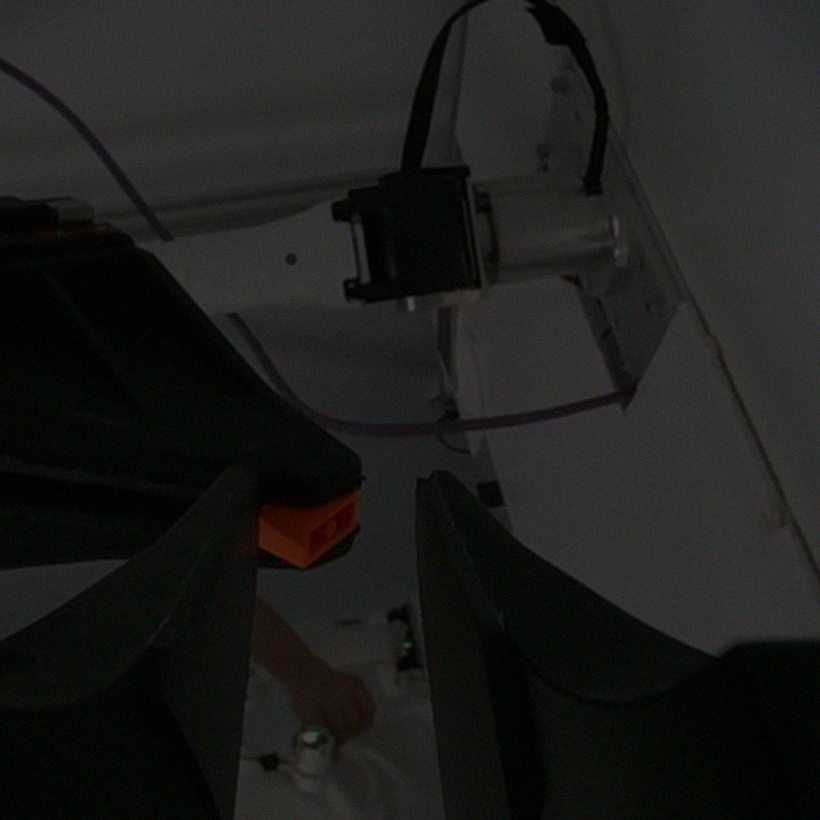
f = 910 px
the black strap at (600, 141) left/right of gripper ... Right.
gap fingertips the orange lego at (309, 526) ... 0.9 centimeters.
